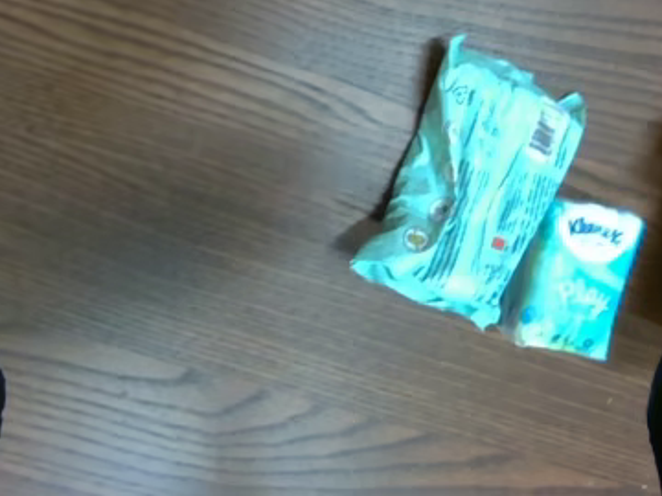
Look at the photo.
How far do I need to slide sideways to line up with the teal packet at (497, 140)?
right by 0.092 meters

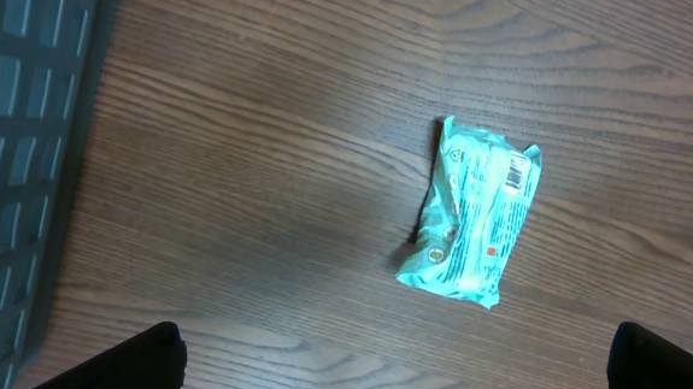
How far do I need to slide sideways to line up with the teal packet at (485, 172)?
right by 0.074 meters

